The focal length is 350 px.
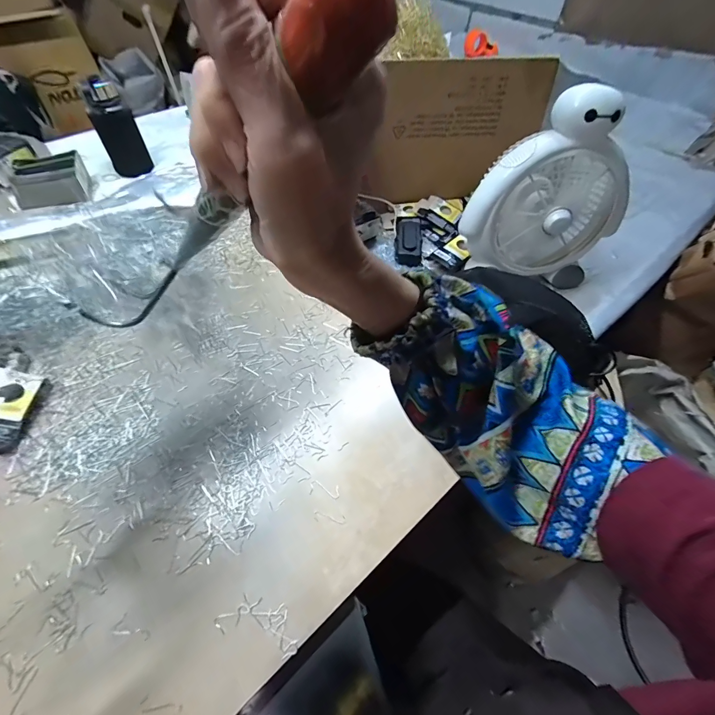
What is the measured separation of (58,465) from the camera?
424 millimetres

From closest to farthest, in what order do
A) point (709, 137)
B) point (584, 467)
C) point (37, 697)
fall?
point (584, 467)
point (37, 697)
point (709, 137)

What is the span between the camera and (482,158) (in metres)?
0.705

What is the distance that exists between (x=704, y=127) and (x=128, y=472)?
1.760m

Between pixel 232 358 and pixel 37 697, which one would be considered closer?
pixel 37 697

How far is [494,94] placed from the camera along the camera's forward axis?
61.7 centimetres

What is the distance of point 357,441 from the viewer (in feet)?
1.480

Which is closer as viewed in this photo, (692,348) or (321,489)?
(321,489)

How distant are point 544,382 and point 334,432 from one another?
10.88 inches

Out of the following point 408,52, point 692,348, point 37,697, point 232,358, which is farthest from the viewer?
point 408,52

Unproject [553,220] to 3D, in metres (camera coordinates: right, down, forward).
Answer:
(0.303, -0.212, 0.538)

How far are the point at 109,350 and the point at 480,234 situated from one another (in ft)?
2.013

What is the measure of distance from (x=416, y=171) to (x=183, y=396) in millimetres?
603

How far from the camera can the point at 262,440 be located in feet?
1.474

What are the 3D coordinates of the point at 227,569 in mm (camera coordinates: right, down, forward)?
(-136, 223, 366)

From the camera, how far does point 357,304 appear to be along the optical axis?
7.81 inches

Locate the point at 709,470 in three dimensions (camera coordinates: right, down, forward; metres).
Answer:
(0.666, 0.215, 0.660)

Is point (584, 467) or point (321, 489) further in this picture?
point (321, 489)

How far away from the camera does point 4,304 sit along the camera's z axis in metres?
0.476

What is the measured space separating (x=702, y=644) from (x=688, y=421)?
753 millimetres

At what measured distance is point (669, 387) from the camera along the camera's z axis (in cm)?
75.0

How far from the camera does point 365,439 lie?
0.451 meters

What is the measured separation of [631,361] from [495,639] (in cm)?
56.1
